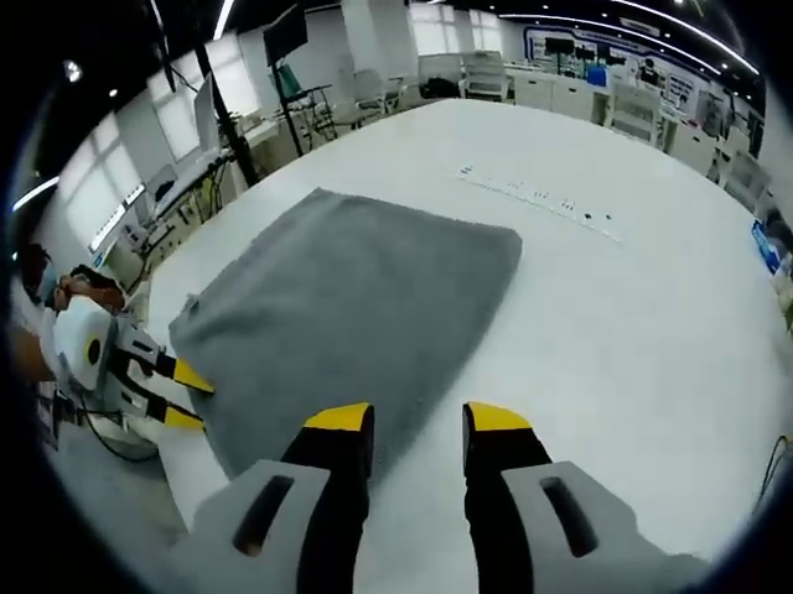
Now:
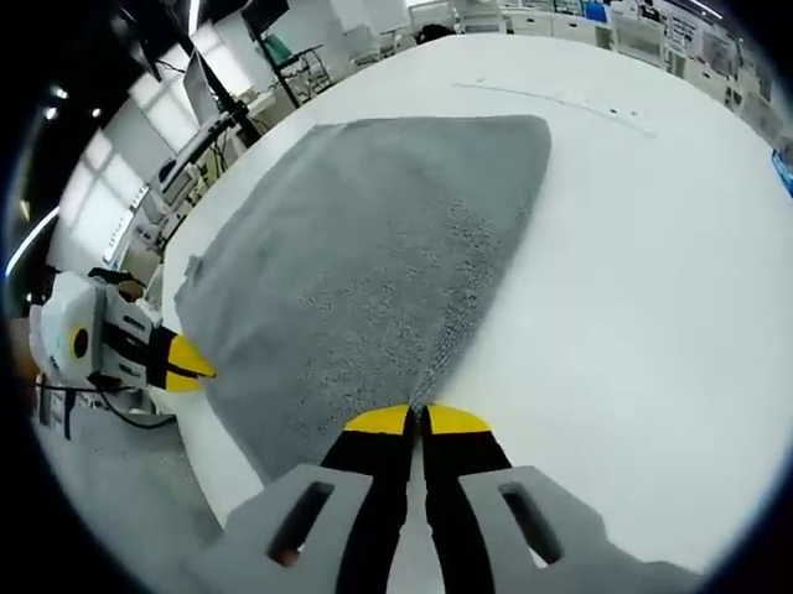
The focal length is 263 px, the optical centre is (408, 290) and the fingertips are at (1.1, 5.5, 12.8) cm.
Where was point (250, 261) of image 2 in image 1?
[243, 317]
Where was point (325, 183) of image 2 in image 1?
[317, 261]
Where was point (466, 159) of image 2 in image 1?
[442, 264]
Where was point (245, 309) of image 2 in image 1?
[236, 357]
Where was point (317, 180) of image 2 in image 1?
[311, 255]
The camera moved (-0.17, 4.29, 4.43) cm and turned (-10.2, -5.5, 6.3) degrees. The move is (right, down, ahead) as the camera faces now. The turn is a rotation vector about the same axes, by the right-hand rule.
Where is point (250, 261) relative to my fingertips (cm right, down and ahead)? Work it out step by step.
Same point in image 1: (243, 317)
Lens distortion: too large to triangulate
Estimated depth ≈ 21.4 cm
Right of the camera ≈ -14.8 cm
Down from the camera ≈ -2.7 cm
Offset = (right, down, depth) - fingertips = (-14.8, -2.7, 21.4) - (1.1, 5.5, 12.8) = (-15.9, -8.2, 8.6) cm
Between the fingers? no
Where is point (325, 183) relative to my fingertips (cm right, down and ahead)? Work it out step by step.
Same point in image 1: (317, 261)
Lens distortion: too large to triangulate
Estimated depth ≈ 23.0 cm
Right of the camera ≈ -8.0 cm
Down from the camera ≈ -10.3 cm
Offset = (right, down, depth) - fingertips = (-8.0, -10.3, 23.0) - (1.1, 5.5, 12.8) = (-9.1, -15.8, 10.2) cm
Between the fingers? no
